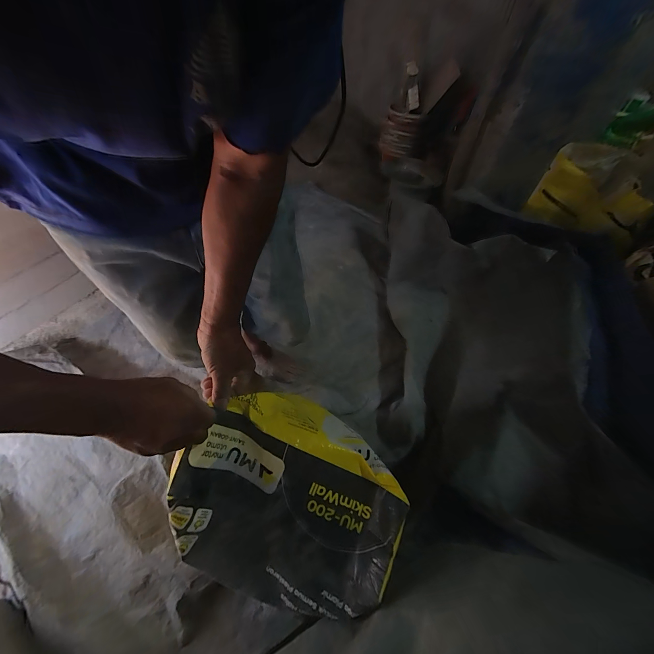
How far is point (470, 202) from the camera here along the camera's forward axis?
44.17 inches

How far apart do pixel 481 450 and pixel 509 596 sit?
0.887ft

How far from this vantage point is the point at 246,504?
1.352ft

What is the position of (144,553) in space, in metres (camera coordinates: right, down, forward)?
(-0.419, 0.520, 0.649)

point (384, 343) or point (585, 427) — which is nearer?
point (585, 427)

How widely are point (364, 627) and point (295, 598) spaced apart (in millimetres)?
92

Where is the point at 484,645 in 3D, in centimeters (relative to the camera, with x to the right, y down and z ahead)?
(16.0, 32.5, 28.8)

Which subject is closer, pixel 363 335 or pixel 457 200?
pixel 363 335

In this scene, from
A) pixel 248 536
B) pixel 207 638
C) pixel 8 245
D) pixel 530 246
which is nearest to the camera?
pixel 248 536

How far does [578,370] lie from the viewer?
523 mm

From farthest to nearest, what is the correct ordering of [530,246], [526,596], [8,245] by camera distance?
1. [8,245]
2. [530,246]
3. [526,596]

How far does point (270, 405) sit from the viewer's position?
0.445 meters

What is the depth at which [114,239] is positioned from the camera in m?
0.398

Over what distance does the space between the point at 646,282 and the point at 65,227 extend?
0.978 metres

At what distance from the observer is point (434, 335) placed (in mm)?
949

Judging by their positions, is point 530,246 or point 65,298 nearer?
point 530,246

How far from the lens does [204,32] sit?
184mm

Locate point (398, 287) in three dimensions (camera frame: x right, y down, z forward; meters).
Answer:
(0.282, -0.156, 1.117)

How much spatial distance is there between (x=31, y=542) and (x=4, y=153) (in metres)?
0.848

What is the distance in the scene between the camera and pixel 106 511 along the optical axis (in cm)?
71.4

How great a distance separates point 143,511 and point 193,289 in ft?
2.037

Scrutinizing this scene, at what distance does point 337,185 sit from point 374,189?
0.823ft

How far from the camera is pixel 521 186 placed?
1110 mm
